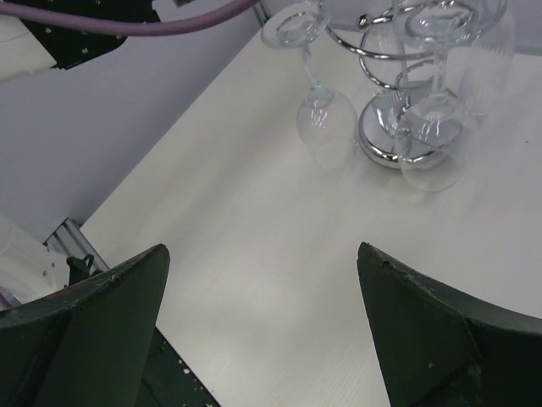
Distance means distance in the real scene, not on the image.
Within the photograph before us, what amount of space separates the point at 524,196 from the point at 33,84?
833 mm

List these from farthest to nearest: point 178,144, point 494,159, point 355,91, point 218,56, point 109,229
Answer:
point 218,56
point 178,144
point 109,229
point 355,91
point 494,159

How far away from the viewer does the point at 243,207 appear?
59.1 centimetres

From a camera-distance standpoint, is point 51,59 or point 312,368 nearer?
point 51,59

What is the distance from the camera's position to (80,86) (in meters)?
0.680

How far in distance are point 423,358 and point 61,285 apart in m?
0.520

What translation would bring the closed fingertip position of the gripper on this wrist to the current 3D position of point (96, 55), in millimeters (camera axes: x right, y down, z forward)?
(-116, -124, 78)

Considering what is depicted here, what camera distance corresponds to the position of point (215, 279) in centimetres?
53.9

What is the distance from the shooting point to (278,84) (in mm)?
724

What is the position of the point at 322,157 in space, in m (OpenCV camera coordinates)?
(0.080, -0.077, 0.520)

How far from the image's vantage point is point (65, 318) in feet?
0.239

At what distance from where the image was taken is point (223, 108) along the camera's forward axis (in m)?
0.757

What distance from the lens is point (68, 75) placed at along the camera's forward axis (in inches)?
25.90

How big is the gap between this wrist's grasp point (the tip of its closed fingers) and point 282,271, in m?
0.361

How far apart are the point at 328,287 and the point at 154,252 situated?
1.208ft

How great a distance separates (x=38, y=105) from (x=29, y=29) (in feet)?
1.779

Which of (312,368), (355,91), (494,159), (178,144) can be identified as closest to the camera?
(312,368)

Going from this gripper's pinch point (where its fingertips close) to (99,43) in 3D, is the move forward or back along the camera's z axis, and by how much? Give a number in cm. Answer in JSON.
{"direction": "forward", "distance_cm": 7.2}

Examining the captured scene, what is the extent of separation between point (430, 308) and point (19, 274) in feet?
1.607

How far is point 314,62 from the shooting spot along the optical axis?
0.716 metres

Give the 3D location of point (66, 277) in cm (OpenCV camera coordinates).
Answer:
(-30.5, 10.6, 49.0)

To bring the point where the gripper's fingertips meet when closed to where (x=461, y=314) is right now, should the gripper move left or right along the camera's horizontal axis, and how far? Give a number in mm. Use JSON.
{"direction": "right", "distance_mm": 47}

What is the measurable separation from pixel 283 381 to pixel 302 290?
0.396 ft

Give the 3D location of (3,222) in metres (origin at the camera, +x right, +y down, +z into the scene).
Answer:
(-0.334, 0.020, 0.410)

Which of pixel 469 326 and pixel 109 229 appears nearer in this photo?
pixel 469 326

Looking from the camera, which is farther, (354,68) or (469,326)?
(354,68)

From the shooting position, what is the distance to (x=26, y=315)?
72 mm
